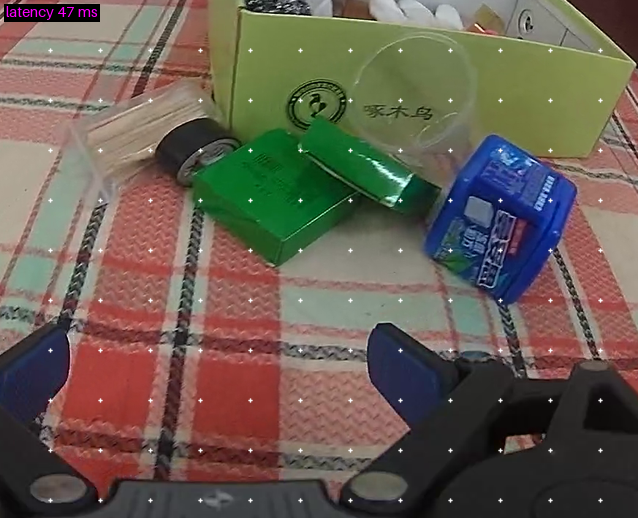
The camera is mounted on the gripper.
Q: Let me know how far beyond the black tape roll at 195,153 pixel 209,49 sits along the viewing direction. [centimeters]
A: 10.5
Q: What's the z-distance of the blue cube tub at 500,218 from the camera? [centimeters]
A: 23.6
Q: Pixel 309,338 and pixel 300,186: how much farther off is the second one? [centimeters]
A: 3.7
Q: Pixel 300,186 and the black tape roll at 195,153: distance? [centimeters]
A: 5.5
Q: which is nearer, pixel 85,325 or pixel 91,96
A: pixel 85,325
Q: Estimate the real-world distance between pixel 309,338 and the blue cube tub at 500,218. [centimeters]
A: 10.0
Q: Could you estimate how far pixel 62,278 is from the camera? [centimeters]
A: 22.1
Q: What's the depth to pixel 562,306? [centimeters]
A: 27.0
